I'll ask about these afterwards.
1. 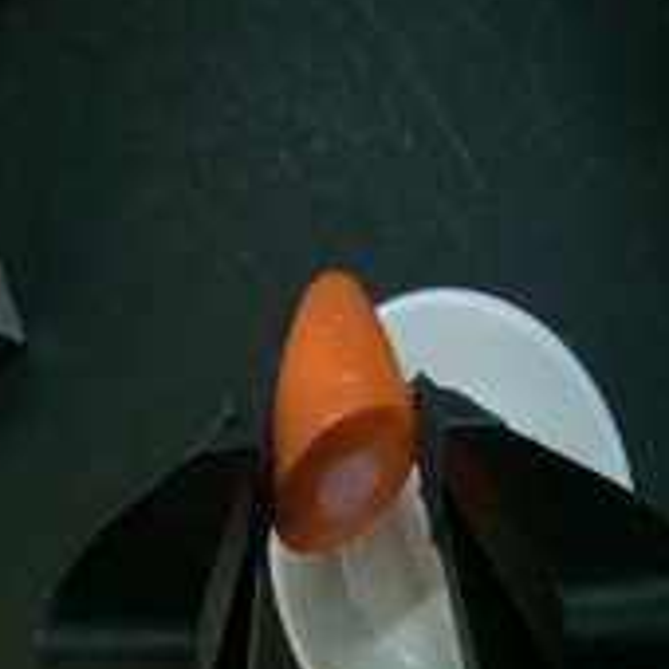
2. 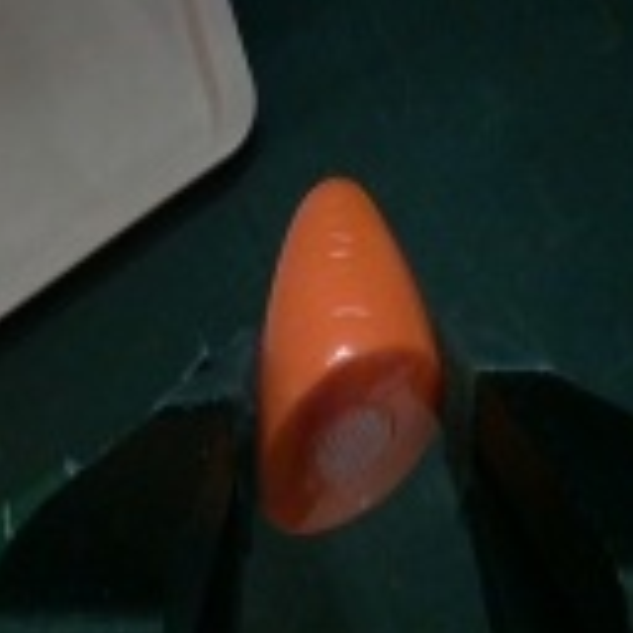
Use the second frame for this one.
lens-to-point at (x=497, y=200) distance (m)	0.263
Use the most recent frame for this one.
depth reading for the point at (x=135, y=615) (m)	0.073
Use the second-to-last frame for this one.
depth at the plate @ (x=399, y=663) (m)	0.162
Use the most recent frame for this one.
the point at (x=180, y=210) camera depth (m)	0.287
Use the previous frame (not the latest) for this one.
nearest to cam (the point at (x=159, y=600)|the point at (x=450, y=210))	point at (x=159, y=600)
